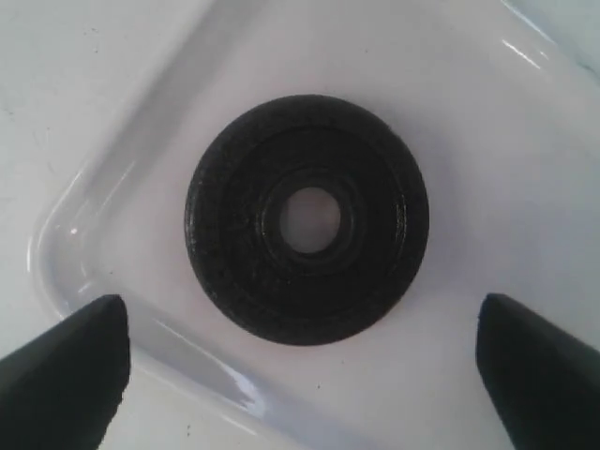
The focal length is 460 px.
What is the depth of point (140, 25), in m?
0.17
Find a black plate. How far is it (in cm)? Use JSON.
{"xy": [307, 217], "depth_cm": 18.2}
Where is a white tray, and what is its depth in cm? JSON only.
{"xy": [75, 253], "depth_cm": 17.0}
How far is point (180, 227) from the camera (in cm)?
17.8
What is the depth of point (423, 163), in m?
0.20
